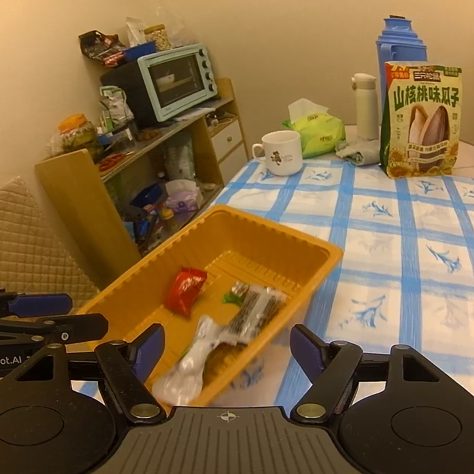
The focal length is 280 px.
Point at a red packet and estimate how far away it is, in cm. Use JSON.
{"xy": [187, 289], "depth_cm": 35.9}
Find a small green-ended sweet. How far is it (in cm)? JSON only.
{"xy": [232, 297], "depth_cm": 36.0}
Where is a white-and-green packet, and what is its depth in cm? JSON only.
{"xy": [191, 367], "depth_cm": 27.7}
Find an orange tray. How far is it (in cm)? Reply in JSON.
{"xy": [266, 223], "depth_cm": 36.4}
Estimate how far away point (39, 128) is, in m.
0.82
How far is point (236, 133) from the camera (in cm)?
133.0
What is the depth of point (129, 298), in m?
0.36
